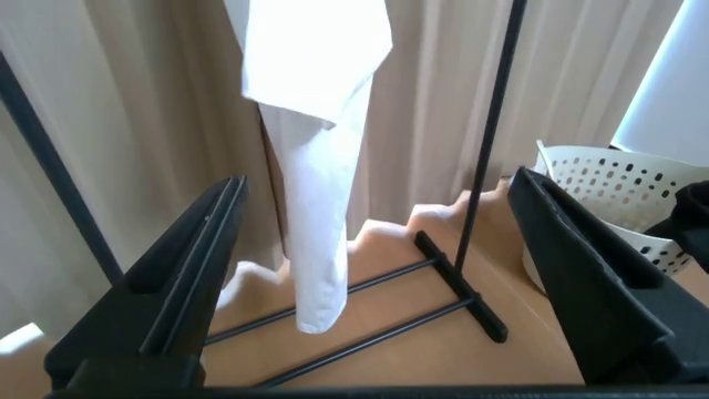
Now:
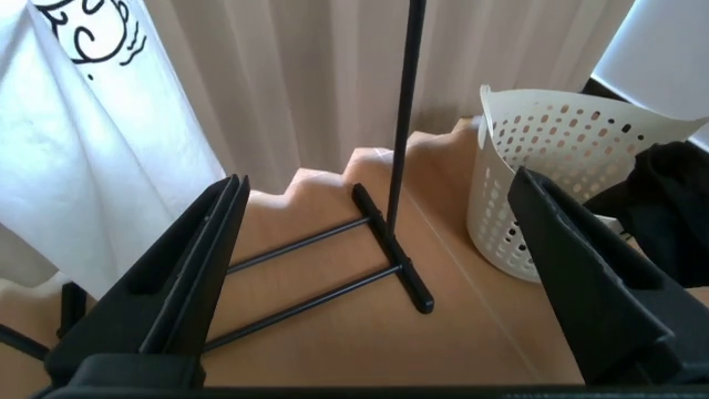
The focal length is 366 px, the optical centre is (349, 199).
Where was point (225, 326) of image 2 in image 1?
[315, 354]
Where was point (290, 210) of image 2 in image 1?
[360, 254]
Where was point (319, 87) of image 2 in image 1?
[394, 145]
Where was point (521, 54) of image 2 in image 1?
[552, 123]
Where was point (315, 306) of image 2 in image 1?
[396, 336]
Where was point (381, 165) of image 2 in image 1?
[438, 219]
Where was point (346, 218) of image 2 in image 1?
[411, 261]
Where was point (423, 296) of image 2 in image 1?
[497, 325]
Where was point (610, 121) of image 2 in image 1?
[643, 171]
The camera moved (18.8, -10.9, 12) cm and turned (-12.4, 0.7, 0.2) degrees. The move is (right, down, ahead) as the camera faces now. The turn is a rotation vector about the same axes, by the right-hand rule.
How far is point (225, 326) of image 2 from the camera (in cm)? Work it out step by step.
In image 1: (315, 354)
Lens distortion: small
Without the rotation = (315, 354) rotated by (12.4, -0.7, -0.2) degrees = (313, 267)
Parallax in x = 313 - 225 = 88 px
Pixels from centre = 313 - 349 = -36 px
Depth = (focal length * move right - pixels from centre * move ahead) / parallax = (366 * 18.8 - (-36) * 12) / 88 = (6880.8 - (-432)) / 88 = 7312.8 / 88 = 83.1 cm
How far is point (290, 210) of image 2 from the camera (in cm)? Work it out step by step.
In image 1: (360, 254)
Lens distortion: small
Without the rotation = (360, 254) rotated by (12.4, -0.7, -0.2) degrees = (355, 174)
Parallax in x = 355 - 290 = 65 px
Pixels from centre = 355 - 349 = 6 px
Depth = (focal length * move right - pixels from centre * move ahead) / parallax = (366 * 18.8 - 6 * 12) / 65 = (6880.8 - 72) / 65 = 6808.8 / 65 = 104.8 cm
